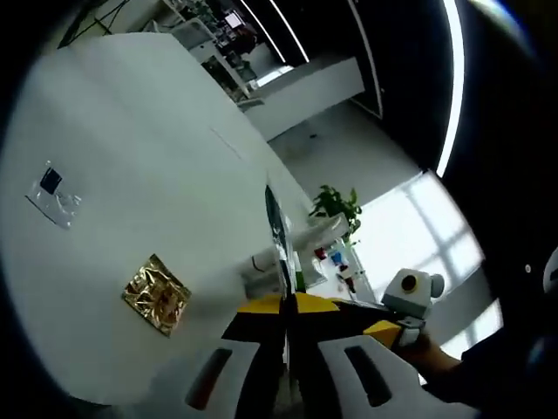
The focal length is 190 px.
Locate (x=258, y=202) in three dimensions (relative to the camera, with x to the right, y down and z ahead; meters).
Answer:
(-0.072, -0.023, 0.538)

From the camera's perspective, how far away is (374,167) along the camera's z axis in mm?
2762

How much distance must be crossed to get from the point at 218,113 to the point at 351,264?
2.392 meters

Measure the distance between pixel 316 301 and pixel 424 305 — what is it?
0.650 feet

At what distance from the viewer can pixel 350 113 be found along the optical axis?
3440mm

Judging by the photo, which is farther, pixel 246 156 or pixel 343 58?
pixel 343 58

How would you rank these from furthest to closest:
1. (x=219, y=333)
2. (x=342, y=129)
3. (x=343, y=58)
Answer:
(x=342, y=129) > (x=343, y=58) > (x=219, y=333)

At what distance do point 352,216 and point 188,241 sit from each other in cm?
106.1

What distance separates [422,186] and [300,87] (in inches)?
98.69

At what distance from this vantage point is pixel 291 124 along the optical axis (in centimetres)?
306.5

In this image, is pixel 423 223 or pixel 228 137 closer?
pixel 228 137

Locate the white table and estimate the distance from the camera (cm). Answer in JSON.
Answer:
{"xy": [131, 175], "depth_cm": 17.1}

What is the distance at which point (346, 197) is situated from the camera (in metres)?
2.782

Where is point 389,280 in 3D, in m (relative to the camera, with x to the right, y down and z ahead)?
(1.430, 0.954, 2.067)

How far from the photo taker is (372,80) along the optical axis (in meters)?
2.450

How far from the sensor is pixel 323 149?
3.301 meters

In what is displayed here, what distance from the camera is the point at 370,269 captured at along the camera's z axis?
225.2 centimetres

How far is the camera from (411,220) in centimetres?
221.5
